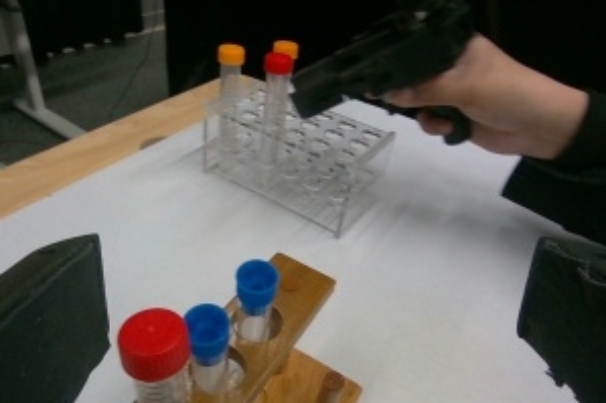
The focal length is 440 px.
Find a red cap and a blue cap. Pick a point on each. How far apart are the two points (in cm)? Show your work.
Red cap: pixel (153, 333), depth ≈ 13.0 cm
Blue cap: pixel (254, 272), depth ≈ 17.0 cm
Difference across the image ≈ 3.2 cm
Depth difference = 17.0 − 13.0 = 4.0 cm
Total distance = √(difference across the image² + depth difference²) = √(3.2² + 4.0²) = 5.1 cm
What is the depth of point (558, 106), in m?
0.310
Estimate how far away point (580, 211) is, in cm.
37.0
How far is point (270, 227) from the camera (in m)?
0.382
